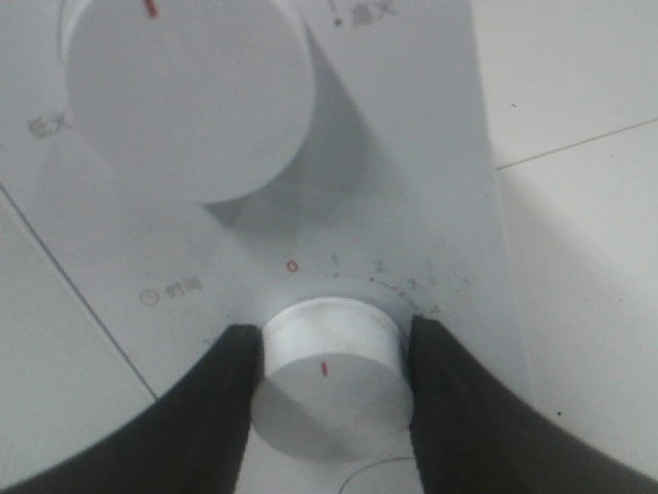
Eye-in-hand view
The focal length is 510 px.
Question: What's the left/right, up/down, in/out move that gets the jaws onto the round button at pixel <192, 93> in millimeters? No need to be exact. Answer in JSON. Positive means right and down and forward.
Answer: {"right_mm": -21, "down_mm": -63, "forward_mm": -22}

